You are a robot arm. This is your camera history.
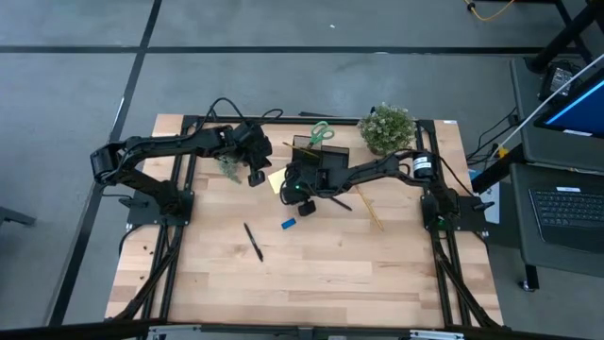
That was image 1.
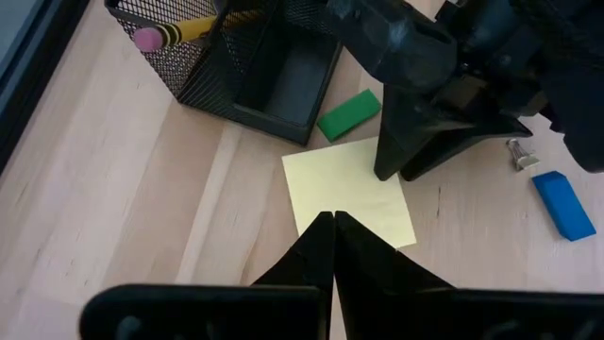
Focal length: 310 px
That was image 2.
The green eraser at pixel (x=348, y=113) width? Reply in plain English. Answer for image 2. 0.8 inches or so.
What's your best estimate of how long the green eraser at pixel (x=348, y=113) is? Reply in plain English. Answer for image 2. 2.0 inches.
